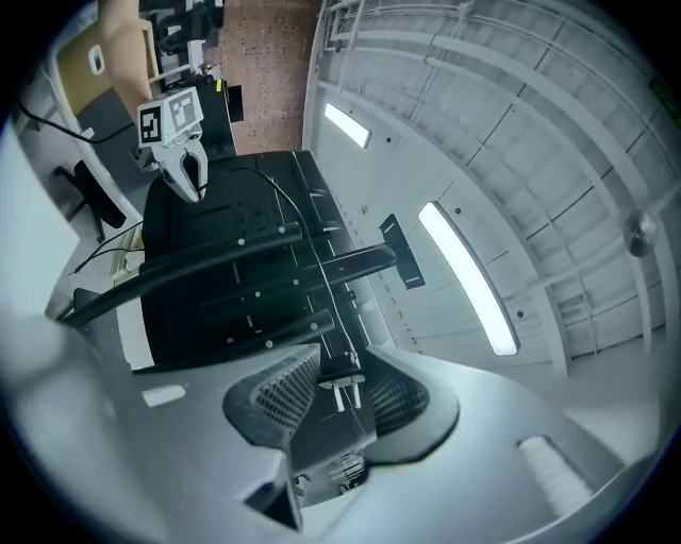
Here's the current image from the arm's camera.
Operator: is the spot at (x=347, y=187) closer than 5 m to the camera
(yes/no)
Robot: Yes.
Operator: The spot at (x=435, y=256) — depth, in m? No need to be exact.
Robot: Approximately 1.5 m.
Operator: Of the plug located at (x=341, y=374) and the spot at (x=265, y=137), which has the smaller depth?
Robot: The plug located at (x=341, y=374).
